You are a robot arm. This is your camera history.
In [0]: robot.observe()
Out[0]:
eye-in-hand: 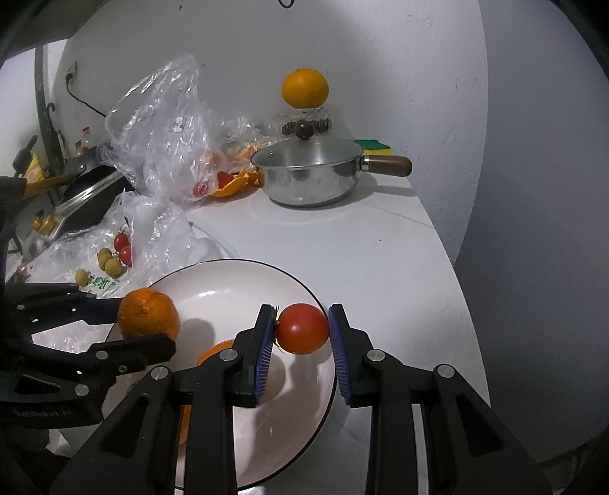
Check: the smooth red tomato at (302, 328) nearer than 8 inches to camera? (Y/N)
Y
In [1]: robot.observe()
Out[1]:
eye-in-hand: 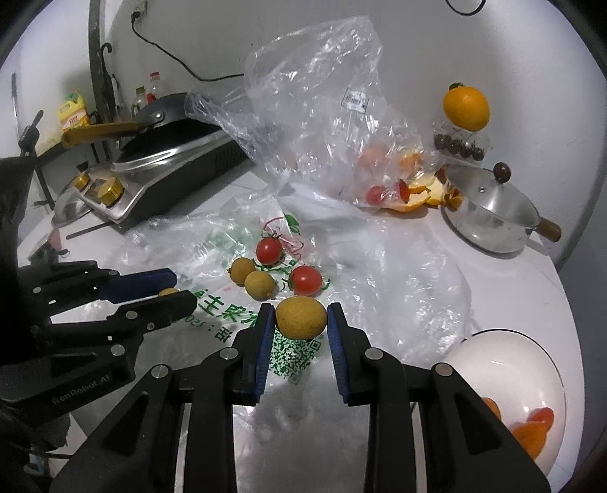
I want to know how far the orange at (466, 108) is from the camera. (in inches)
10.9 inches
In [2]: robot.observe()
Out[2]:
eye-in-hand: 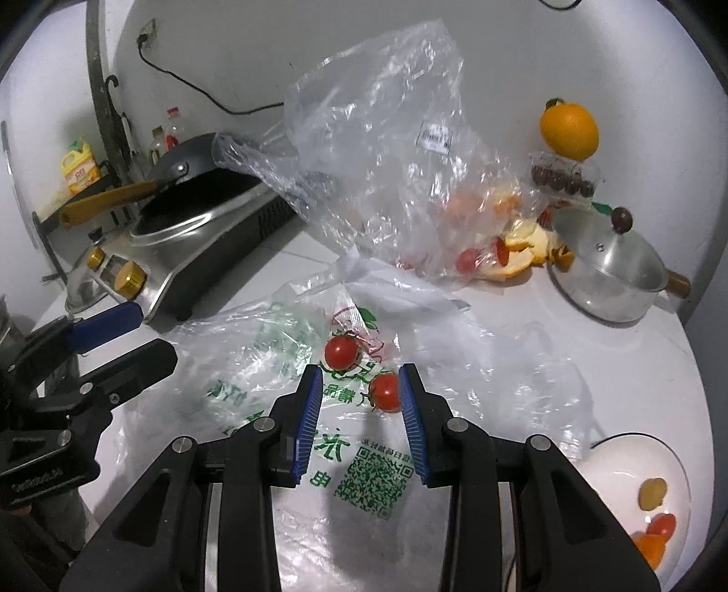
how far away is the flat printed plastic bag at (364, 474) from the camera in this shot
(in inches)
6.4 inches
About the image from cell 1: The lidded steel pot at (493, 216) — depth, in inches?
8.1 inches
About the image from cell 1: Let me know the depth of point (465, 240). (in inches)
10.3 inches
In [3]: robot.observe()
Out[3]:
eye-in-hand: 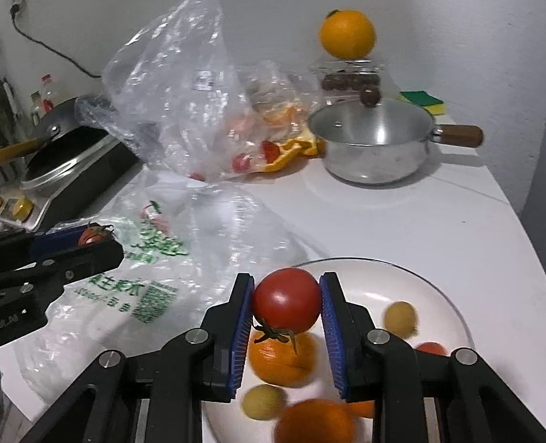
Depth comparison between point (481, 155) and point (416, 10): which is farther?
Point (481, 155)
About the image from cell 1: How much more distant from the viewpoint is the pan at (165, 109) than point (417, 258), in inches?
7.9 inches
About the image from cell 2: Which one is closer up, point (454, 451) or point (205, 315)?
Point (454, 451)
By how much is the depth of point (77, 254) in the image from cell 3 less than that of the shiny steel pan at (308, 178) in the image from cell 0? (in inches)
5.8 inches
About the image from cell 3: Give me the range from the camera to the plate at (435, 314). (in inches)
7.0 inches
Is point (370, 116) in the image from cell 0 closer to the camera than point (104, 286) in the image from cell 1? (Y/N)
N
